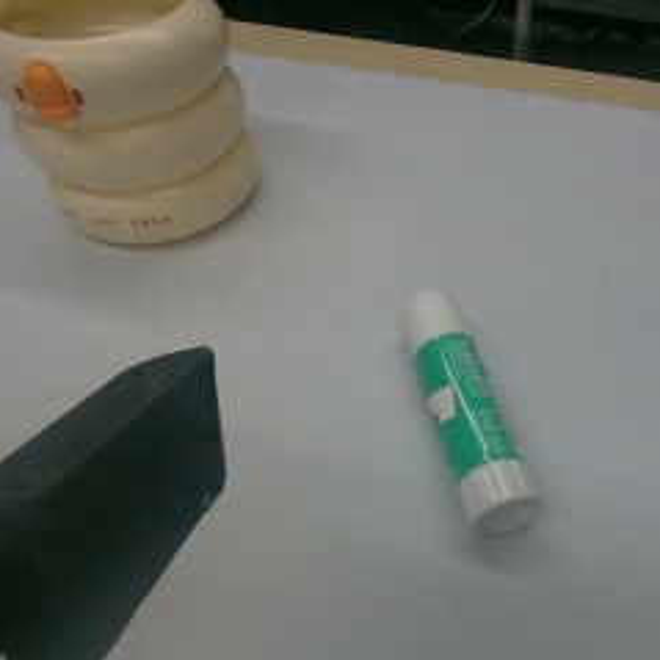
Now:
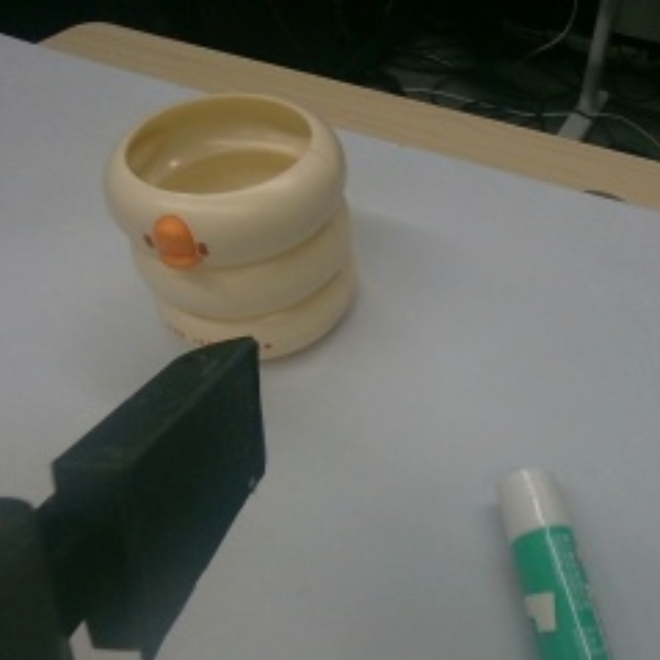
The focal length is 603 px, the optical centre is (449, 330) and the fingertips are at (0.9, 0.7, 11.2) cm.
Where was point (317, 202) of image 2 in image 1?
[196, 58]
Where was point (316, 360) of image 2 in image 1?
[218, 241]
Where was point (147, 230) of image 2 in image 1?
[17, 82]
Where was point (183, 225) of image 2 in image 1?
[53, 70]
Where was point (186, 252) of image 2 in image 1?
[61, 101]
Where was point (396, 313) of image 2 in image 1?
[301, 199]
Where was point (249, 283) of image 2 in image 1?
[136, 147]
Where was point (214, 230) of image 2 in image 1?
[86, 76]
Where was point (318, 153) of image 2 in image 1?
[192, 8]
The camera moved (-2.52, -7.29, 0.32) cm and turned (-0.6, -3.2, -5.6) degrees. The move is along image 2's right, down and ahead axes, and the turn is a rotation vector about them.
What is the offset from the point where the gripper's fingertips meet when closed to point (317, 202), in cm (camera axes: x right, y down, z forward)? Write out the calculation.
Same point in image 1: (196, 58)
Lens distortion: small
Without the rotation = (196, 58) rotated by (0.6, 3.2, 5.6) degrees = (261, 35)
Parallax in y = 35 − 202 = -167 px
Pixels from centre = 35 − 330 = -295 px
Depth = (focal length × move down − pixels from centre × move ahead) ÷ parallax = (603 × (-7.29) − (-295) × 0.32) ÷ (-167) = (-4395.87 − (-94.4)) ÷ (-167) = -4301.47 ÷ (-167) = 25.8 cm
Right of the camera = (x − centre x) × depth ÷ focal length = (317 − 449) × 25.8 ÷ 603 = -5.6 cm
Down from the camera = (y − centre y) × depth ÷ focal length = (202 − 330) × 25.8 ÷ 603 = -5.5 cm
From the fingertips = (right, down, depth) − fingertips = (-5.6, -5.5, 25.8) − (0.9, 0.7, 11.2) = (-6.5, -6.2, 14.6) cm
Would the fingertips close on that exact spot? no
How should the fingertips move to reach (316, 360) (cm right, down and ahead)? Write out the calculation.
Same point in image 1: (218, 241)
Lens distortion: small
Without the rotation = (218, 241) rotated by (0.6, 3.2, 5.6) degrees = (265, 216)
Parallax in y = 216 − 360 = -144 px
Pixels from centre = 216 − 330 = -114 px
Depth = (focal length × move down − pixels from centre × move ahead) ÷ parallax = (603 × (-7.29) − (-114) × 0.32) ÷ (-144) = (-4395.87 − (-36.48)) ÷ (-144) = -4359.39 ÷ (-144) = 30.3 cm
Right of the camera = (x − centre x) × depth ÷ focal length = (316 − 449) × 30.3 ÷ 603 = -6.7 cm
Down from the camera = (y − centre y) × depth ÷ focal length = (360 − 330) × 30.3 ÷ 603 = 1.5 cm
From the fingertips = (right, down, depth) − fingertips = (-6.7, 1.5, 30.3) − (0.9, 0.7, 11.2) = (-7.6, 0.8, 19.1) cm
Would the fingertips close on that exact spot? no
